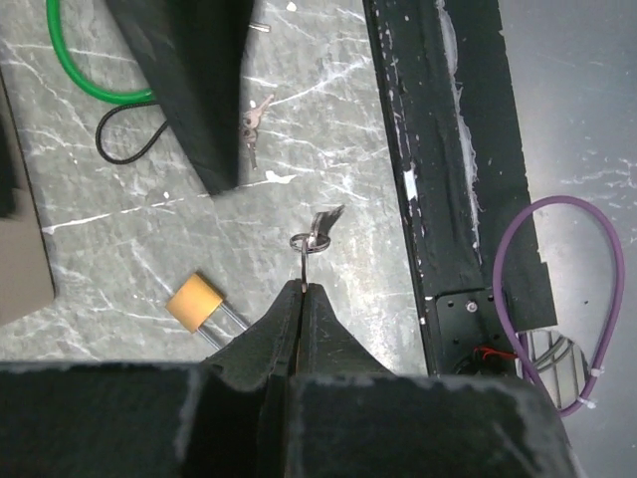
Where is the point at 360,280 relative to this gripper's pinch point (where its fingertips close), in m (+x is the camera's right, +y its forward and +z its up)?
(0.049, 0.314, -0.026)

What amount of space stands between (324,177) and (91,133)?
28.1 centimetres

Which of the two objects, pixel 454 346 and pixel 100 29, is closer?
pixel 454 346

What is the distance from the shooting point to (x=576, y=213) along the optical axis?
0.414 m

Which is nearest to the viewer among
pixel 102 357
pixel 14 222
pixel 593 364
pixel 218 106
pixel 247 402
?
pixel 247 402

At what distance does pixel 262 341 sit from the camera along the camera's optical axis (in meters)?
0.092

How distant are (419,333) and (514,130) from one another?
0.226 m

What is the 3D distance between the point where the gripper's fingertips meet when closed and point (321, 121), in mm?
336

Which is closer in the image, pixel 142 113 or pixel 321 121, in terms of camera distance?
pixel 321 121

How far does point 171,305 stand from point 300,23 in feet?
1.101

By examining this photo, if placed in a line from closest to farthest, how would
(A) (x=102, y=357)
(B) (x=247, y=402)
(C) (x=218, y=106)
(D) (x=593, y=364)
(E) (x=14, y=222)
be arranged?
(B) (x=247, y=402) < (C) (x=218, y=106) < (D) (x=593, y=364) < (E) (x=14, y=222) < (A) (x=102, y=357)

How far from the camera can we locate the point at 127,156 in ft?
1.631

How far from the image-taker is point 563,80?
0.404m

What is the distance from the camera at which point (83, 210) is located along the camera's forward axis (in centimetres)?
51.5

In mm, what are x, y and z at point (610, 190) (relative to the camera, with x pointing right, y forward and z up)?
(282, 407, 46)

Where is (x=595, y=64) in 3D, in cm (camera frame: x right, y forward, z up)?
(26.2, 39.9, 16.5)

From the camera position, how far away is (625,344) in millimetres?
417

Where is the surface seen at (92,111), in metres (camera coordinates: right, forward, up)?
(-0.262, 0.500, 0.148)

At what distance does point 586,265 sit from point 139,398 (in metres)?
0.474

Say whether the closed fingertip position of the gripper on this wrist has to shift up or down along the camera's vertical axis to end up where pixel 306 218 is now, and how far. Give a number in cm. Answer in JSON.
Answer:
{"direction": "up", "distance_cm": 4.0}

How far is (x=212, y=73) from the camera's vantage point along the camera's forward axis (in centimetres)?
8.2

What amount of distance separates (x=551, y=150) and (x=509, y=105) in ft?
0.200

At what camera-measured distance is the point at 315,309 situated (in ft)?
0.367

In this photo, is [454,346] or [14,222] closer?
[454,346]

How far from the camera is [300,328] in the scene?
10.1cm

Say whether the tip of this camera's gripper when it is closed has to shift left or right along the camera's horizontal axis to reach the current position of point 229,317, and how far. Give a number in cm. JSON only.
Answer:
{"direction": "left", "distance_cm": 9.8}

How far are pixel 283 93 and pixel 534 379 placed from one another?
1.289 ft
